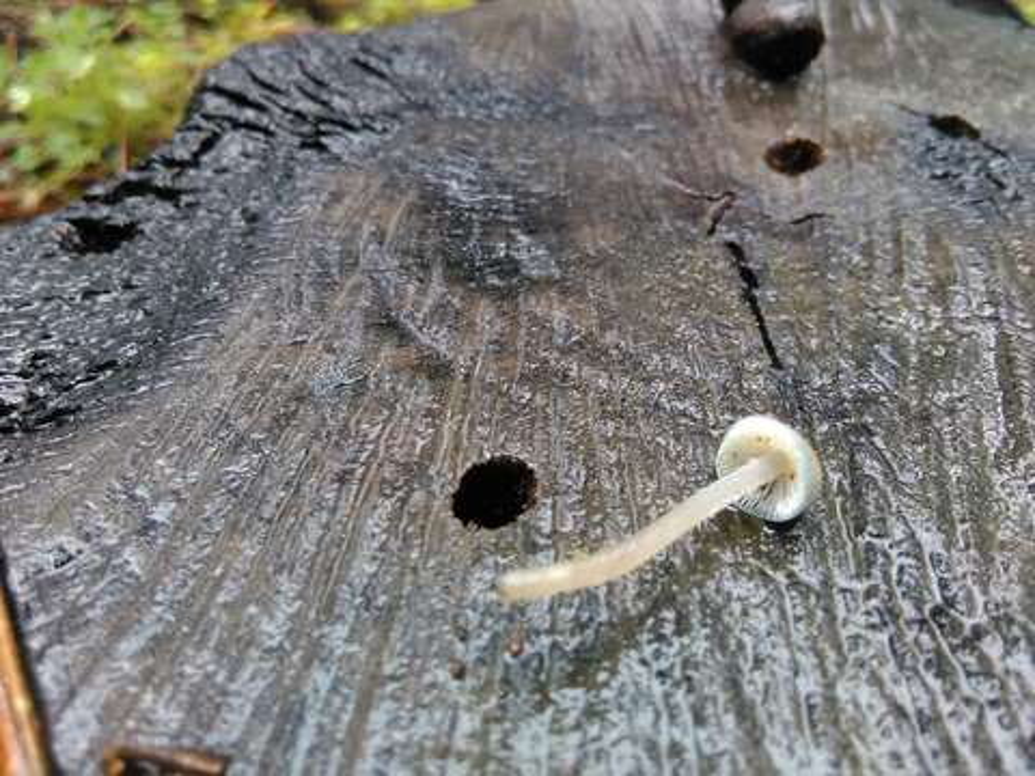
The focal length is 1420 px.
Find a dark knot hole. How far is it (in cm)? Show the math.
Position in the image: (494, 492)
Edge pixels: (453, 514), (531, 470)
Span in pixels = √((531 − 453)² + (514 − 470)²) = 90 px
Actual span ≈ 1.1 cm
Depth = focal length × actual span / span in pixels = 1420 × 1.1 / 90 = 17.4 cm
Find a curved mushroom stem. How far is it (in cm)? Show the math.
Position in the image: (643, 537)
Edge pixels: (507, 600), (785, 464)
Span in pixels = √((785 − 507)² + (600 − 464)²) = 309 px
Actual span ≈ 3.4 cm
Depth = focal length × actual span / span in pixels = 1420 × 3.4 / 309 = 15.6 cm
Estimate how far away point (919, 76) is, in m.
0.24
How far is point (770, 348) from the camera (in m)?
0.18
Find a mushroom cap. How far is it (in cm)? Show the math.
Position in the image: (785, 483)
Edge pixels: (736, 423), (805, 509)
Span in pixels = √((805 − 736)² + (509 − 423)²) = 110 px
Actual span ≈ 1.3 cm
Depth = focal length × actual span / span in pixels = 1420 × 1.3 / 110 = 16.8 cm
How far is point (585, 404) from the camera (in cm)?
17.6
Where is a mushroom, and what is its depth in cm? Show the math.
Position in the image: (742, 481)
Edge pixels: (505, 598), (811, 447)
Span in pixels = √((811 − 505)² + (598 − 447)²) = 341 px
Actual span ≈ 3.9 cm
Depth = focal length × actual span / span in pixels = 1420 × 3.9 / 341 = 16.2 cm
